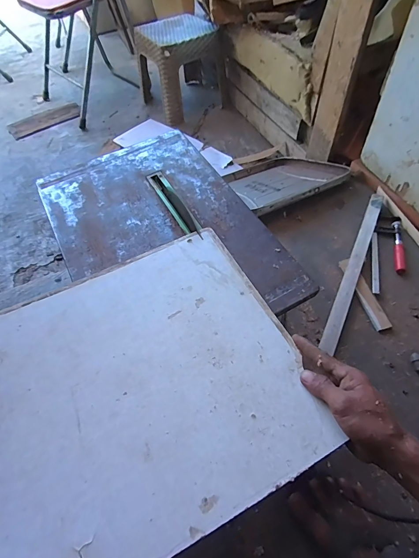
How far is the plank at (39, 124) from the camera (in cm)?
149.9
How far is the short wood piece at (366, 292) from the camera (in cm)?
75.0
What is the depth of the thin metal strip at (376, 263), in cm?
78.8
